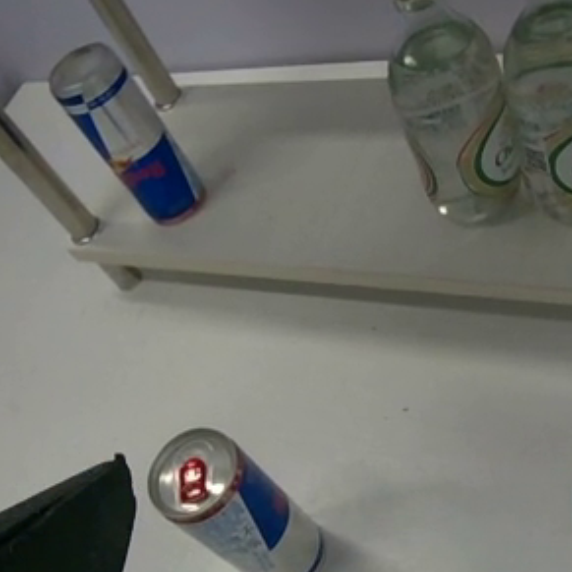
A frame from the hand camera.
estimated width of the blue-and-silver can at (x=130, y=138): 5.1 cm.
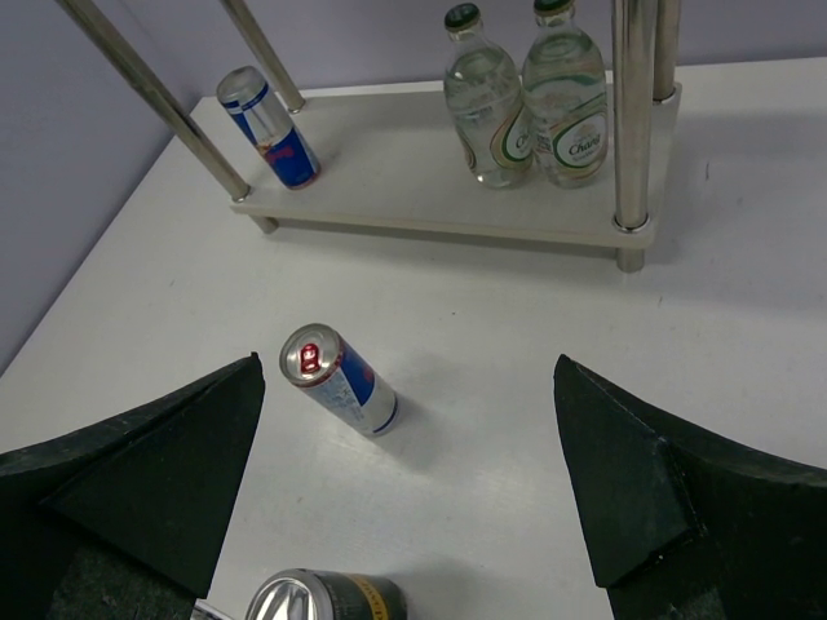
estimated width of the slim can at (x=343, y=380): 4.9 cm.
